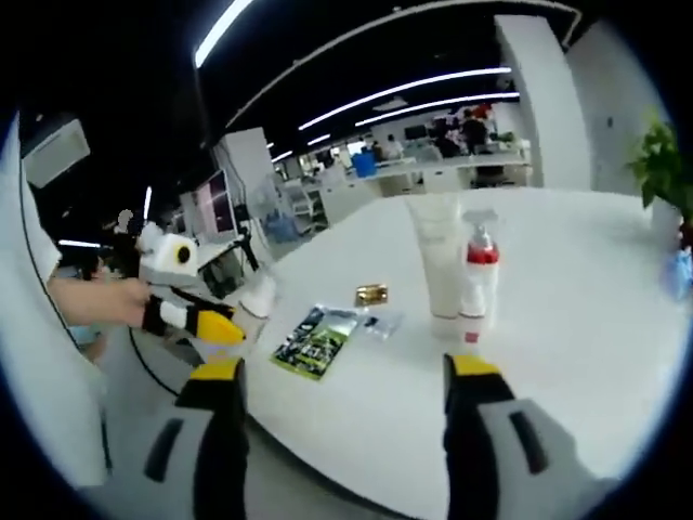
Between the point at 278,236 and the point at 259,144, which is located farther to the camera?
the point at 259,144

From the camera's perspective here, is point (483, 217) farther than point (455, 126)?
No

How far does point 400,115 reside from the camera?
465.2cm

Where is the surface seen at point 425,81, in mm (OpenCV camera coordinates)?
(1639, -3580, 3322)

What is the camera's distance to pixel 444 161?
8.504 ft

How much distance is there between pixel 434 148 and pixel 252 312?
145.67 inches

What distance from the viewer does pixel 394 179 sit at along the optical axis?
11.227 feet

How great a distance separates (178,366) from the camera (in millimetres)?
278

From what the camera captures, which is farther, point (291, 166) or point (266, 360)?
point (291, 166)

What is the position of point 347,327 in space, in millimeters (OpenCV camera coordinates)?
(5, 116, 368)

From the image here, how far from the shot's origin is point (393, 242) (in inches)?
25.60

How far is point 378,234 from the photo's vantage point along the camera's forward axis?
74.7 centimetres

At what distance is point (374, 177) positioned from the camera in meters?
2.833

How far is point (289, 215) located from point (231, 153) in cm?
200.8

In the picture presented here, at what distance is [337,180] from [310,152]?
8.964 feet

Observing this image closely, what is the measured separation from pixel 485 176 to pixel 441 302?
334.2 centimetres

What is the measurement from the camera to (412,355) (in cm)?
27.6
